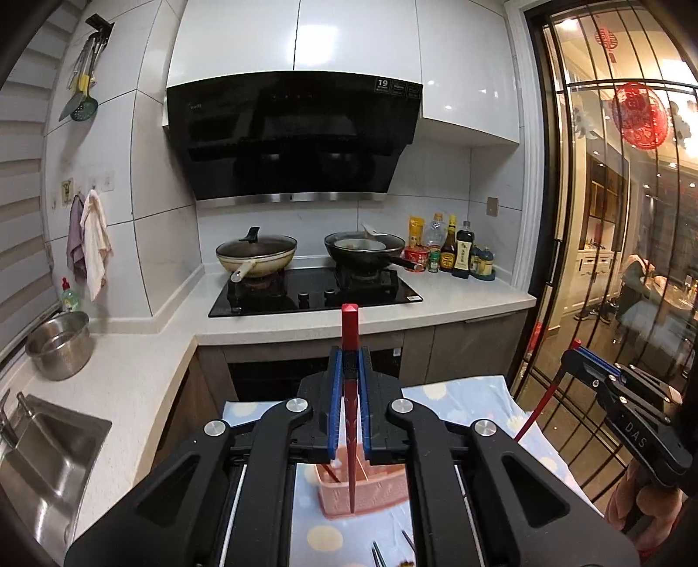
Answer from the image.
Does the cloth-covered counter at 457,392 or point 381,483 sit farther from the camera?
The cloth-covered counter at 457,392 is the farther one.
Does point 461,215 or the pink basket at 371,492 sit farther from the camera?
Point 461,215 is the farther one.
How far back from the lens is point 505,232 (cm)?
112.5 cm.
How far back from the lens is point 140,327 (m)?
Roughly 0.649 m from the viewpoint.
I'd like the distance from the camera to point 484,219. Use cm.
That's 127.0 cm.
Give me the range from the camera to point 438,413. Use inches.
It's about 20.8 in away.
